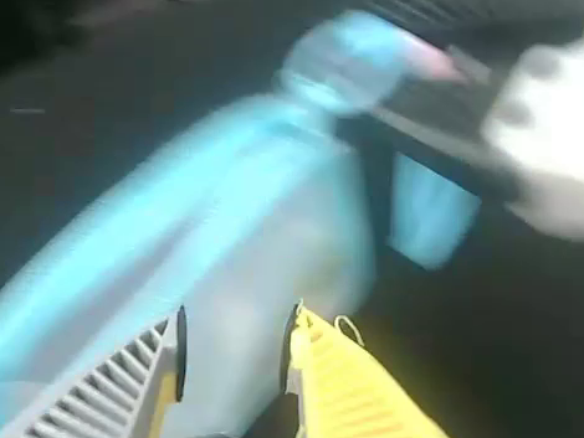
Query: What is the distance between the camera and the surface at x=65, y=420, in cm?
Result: 9.5 cm
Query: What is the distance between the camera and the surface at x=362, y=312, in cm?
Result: 37.9 cm
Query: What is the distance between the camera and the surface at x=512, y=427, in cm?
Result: 33.3 cm
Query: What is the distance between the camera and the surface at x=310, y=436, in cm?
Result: 9.6 cm
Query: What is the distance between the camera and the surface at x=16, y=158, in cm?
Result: 48.6 cm
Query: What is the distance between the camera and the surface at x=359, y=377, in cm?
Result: 11.7 cm
